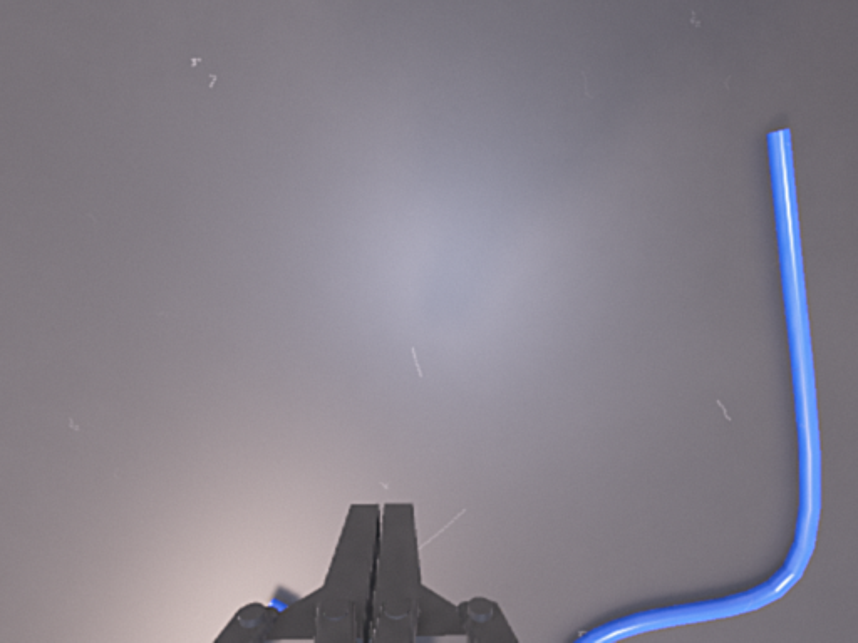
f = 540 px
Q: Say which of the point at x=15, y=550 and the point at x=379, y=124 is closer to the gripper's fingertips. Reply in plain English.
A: the point at x=379, y=124
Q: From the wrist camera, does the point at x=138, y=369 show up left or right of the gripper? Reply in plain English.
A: Confirmed: left.
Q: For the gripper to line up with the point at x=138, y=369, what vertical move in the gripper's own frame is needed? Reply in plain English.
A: I'd say 2.8 centimeters up.
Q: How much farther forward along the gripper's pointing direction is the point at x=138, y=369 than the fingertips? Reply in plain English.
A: Estimated 4.9 centimeters.
